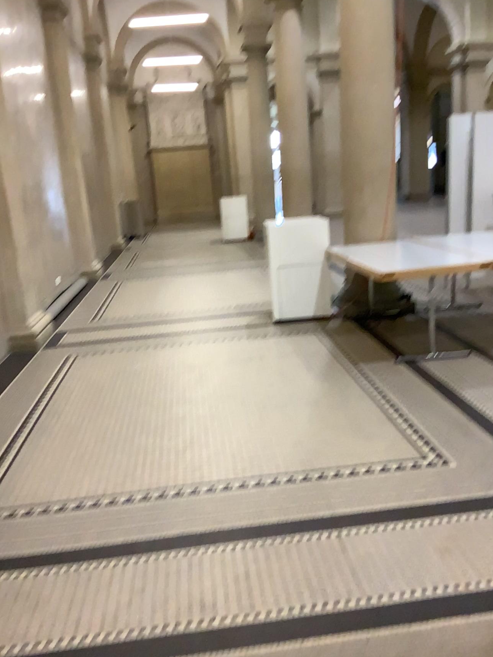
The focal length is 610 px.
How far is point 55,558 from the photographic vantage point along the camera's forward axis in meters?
2.63

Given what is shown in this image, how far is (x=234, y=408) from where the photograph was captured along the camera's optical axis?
13.8 feet

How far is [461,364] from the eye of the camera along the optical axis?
15.5 feet

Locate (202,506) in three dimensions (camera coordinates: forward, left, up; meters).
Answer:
(2.97, 0.21, -0.86)

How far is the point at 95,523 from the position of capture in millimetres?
2875

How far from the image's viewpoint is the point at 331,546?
2.56m

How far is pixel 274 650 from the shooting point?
2.02 meters

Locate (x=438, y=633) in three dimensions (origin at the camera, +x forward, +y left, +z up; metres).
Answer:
(2.04, -0.64, -1.01)

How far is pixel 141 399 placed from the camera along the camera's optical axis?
14.8 feet

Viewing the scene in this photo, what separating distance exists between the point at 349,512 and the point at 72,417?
223 centimetres

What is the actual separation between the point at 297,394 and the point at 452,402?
3.49ft

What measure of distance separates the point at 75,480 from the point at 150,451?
474 millimetres

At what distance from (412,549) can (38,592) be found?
1500mm

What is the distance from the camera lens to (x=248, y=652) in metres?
2.02

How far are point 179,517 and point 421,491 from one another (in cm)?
115

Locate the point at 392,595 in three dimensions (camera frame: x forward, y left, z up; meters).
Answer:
(2.23, -0.53, -0.97)

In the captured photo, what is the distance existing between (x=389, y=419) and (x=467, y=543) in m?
1.34

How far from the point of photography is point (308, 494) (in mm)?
2988
